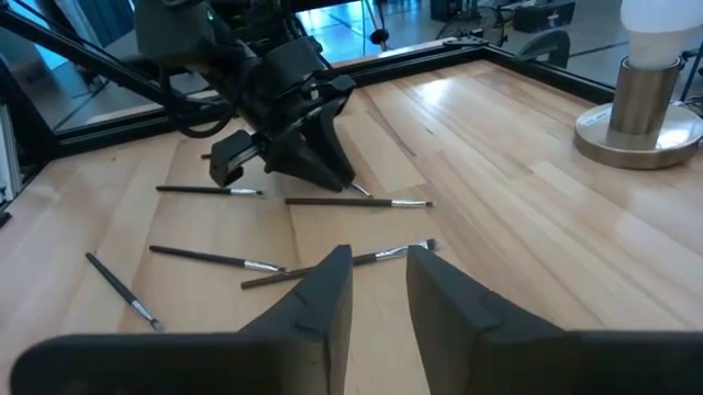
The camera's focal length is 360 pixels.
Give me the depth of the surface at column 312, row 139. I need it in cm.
38.0 cm
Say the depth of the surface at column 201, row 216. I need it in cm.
35.2 cm
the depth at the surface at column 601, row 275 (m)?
0.233 m
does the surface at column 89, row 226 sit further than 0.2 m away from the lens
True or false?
true
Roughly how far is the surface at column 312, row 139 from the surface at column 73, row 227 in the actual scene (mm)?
267 mm
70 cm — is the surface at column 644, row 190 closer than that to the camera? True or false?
true
